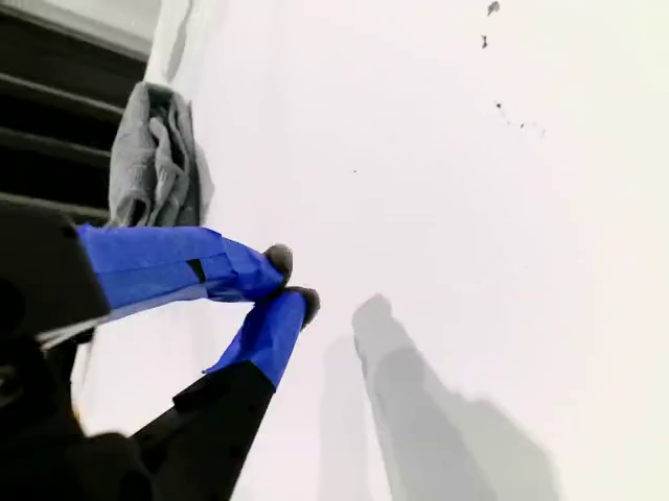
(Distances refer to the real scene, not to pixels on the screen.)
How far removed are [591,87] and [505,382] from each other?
72 mm

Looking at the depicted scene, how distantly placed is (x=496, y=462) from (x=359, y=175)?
0.103 m

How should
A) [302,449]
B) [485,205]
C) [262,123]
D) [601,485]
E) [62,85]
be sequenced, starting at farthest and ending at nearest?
[62,85], [262,123], [302,449], [485,205], [601,485]

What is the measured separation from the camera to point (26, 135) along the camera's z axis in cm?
141.4

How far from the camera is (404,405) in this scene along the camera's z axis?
0.141m

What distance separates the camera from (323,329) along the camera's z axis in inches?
7.00

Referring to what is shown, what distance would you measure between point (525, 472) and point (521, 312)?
0.037m

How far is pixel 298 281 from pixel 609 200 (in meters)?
0.124

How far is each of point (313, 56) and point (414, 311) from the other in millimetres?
131

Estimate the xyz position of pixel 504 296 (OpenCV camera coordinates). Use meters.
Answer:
(0.042, 0.012, 0.119)

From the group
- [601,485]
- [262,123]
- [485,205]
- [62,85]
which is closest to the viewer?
[601,485]

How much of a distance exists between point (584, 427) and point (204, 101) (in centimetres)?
31.4

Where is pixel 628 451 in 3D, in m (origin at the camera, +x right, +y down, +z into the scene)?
(0.057, 0.040, 0.093)

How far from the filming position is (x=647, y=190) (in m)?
0.095

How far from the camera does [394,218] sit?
6.11 inches

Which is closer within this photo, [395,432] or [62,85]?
[395,432]

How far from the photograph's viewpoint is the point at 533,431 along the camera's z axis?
109mm

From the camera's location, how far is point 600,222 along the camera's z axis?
4.03 inches

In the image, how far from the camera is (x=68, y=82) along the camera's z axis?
1.499 metres

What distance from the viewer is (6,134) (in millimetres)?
1369

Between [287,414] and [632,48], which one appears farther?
[287,414]

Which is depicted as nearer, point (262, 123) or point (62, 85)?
point (262, 123)

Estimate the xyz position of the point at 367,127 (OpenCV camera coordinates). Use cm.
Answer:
(1.1, -4.5, 17.4)
